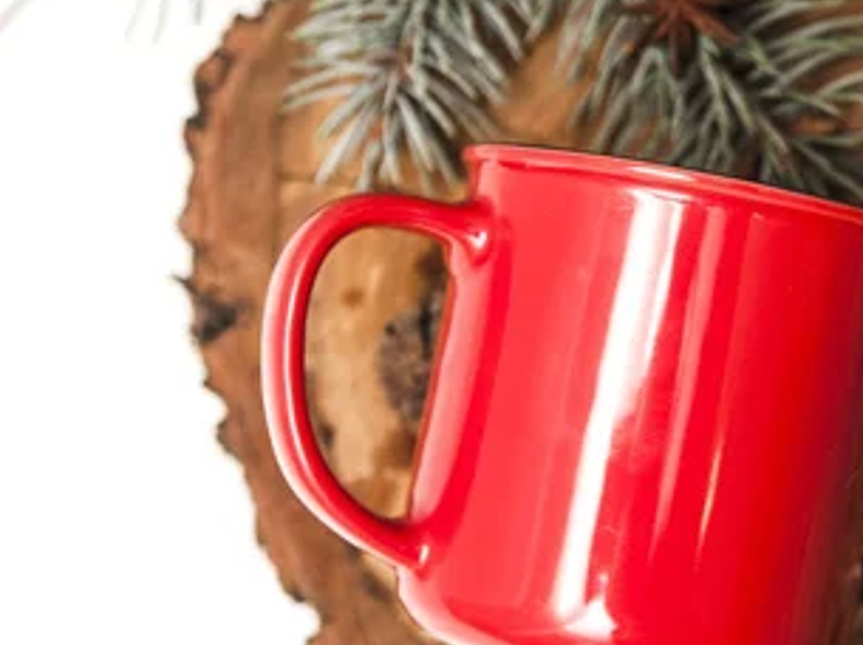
How wide should I open the fingers to get around the mug handle at (292, 355)? Roughly is fine. -> about 38 mm
How long does the mug handle at (292, 355) measure from end to end? Roughly is fine. -> about 60 mm
how far apart the red ceramic mug at (626, 420) and the mug rim at (694, 182)
Roughly is fine. -> about 44 mm
